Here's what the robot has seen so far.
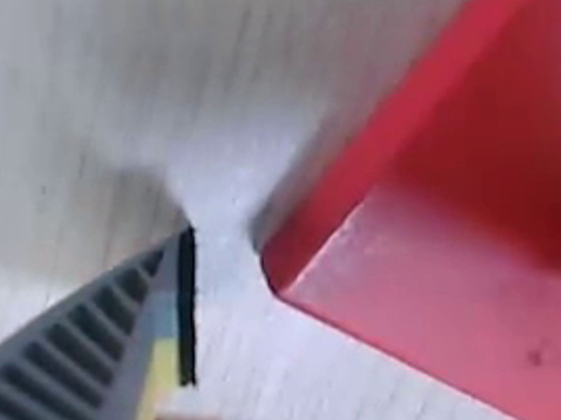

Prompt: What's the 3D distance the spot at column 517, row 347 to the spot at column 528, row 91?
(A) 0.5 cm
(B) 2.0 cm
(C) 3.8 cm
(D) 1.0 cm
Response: (C)

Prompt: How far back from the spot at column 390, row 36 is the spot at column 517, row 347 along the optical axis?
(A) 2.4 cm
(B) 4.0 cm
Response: (A)

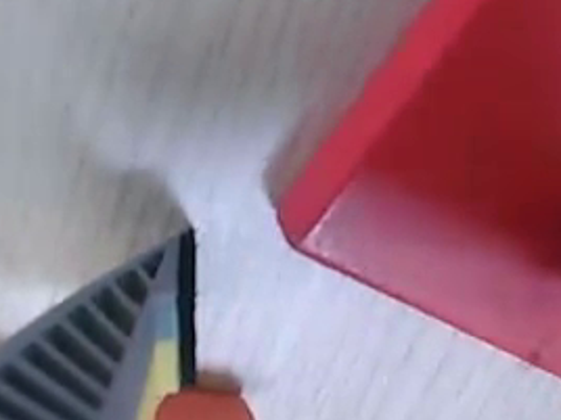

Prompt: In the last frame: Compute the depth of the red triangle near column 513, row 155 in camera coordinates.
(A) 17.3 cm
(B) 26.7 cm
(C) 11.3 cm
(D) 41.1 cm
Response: (C)

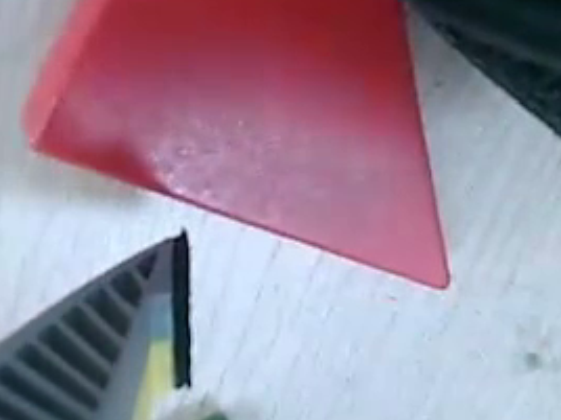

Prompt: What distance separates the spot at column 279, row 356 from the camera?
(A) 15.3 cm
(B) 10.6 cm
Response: (A)

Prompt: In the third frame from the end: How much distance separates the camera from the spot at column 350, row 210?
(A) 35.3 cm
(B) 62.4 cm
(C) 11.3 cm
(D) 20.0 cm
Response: (C)

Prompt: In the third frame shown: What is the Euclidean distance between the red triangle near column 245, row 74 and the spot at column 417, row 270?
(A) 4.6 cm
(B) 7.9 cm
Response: (A)

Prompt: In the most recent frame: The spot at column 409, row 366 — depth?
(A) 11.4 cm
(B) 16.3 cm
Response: (B)

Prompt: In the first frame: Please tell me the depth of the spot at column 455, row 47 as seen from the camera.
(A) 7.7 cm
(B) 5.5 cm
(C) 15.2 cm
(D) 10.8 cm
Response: (D)

